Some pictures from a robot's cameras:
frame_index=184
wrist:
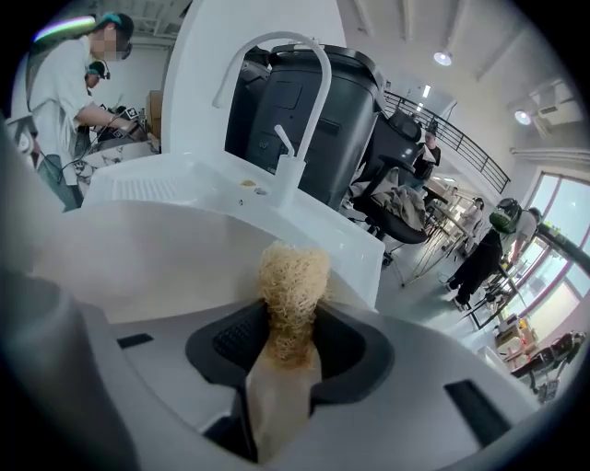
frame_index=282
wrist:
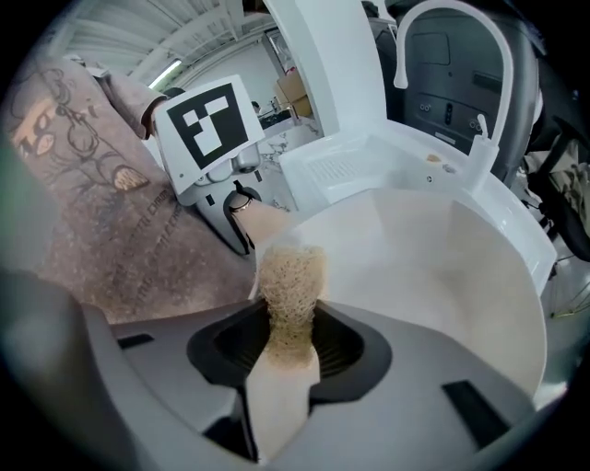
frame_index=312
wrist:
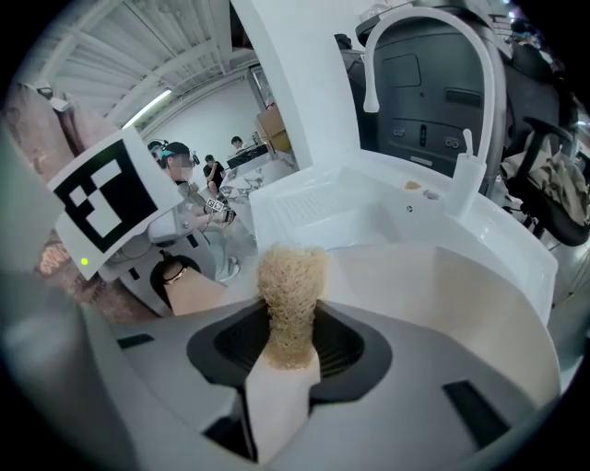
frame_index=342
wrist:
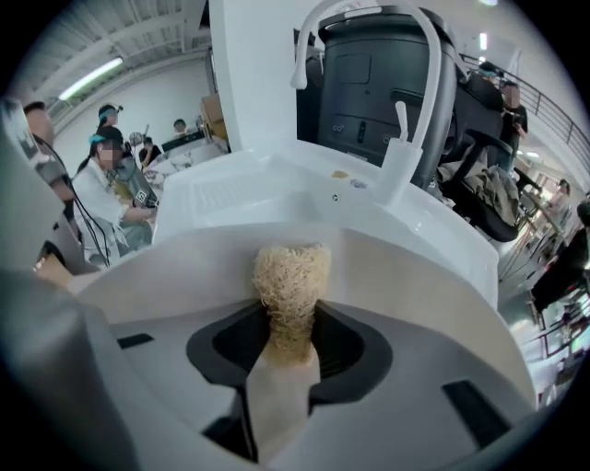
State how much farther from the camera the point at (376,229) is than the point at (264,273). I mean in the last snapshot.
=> 0.142 m
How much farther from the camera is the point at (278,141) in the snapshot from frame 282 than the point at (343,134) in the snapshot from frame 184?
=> 0.262 m
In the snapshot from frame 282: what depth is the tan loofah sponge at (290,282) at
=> 0.095 m
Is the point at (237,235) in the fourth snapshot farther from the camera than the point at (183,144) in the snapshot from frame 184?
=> No
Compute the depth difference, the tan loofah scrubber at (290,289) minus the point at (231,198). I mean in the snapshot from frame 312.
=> -0.699 m
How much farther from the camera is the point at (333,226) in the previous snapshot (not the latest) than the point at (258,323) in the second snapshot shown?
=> 0.268 m
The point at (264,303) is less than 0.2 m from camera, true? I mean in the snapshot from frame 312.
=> Yes
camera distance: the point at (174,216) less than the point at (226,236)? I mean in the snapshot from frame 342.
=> No
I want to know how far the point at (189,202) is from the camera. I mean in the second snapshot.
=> 0.120 m
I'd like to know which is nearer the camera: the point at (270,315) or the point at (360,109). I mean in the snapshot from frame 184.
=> The point at (270,315)
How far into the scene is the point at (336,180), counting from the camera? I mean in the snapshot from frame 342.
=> 0.303 m
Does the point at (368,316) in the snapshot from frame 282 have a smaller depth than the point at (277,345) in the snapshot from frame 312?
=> Yes
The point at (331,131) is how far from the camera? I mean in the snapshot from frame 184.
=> 0.465 m
